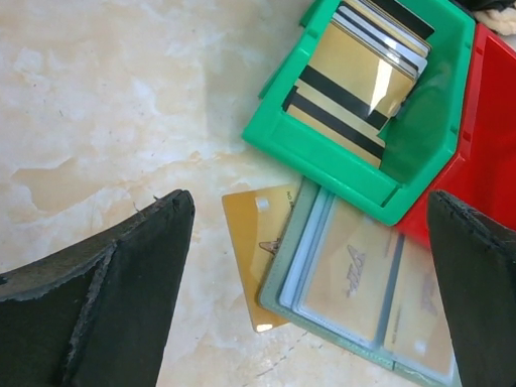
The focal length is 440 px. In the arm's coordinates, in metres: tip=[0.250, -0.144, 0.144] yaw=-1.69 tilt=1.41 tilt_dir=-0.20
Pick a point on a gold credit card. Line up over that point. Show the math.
Gold credit card: at (344, 293)
Going straight down, the gripper lands at: (206, 279)
Error right in the picture ≈ 0.091 m
Error up in the picture ≈ -0.001 m
Picture right, in the arm's axes = (cos(yaw), sin(yaw)) = (cos(-1.69), sin(-1.69)) = (-0.119, -0.993)
Picture up, in the arm's axes = (-sin(yaw), cos(yaw)) = (0.993, -0.119)
Move = error right * picture right + error up * picture up = 0.091 * (-0.119, -0.993) + (-0.001) * (0.993, -0.119) = (-0.012, -0.090) m
Goal = tip + move = (0.250, -0.144) + (-0.012, -0.090) = (0.238, -0.234) m
Length of the move = sqrt((-0.012)^2 + (-0.090)^2) = 0.091 m
Lined up already (within 0.02 m)? 0.091 >= 0.02, so no
